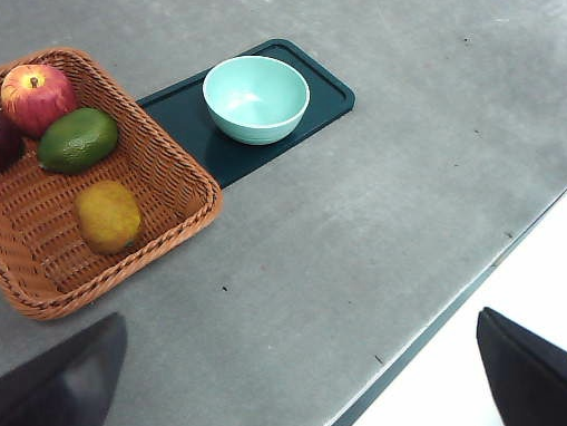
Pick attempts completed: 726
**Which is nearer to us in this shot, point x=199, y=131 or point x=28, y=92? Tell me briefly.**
Point x=28, y=92 is closer.

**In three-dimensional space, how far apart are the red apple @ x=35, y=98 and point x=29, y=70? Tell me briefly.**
3.7cm or so.

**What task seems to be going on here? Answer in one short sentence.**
A gripper may be about to move produce from the basket to the bowl, but it isn't holding anything yet.

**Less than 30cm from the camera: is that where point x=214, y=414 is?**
no

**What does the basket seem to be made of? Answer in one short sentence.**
It seems to be made of woven brown wicker or a plastic imitation of it.

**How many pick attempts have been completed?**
726 pick attempts

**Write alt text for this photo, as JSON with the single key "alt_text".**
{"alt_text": "A brown woven basket of fruit beside a mint-coloured bowl on a dark tray, on a grey tabletop, with dark gripper tips at the lower corners."}

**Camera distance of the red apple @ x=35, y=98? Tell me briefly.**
About 51.1cm.

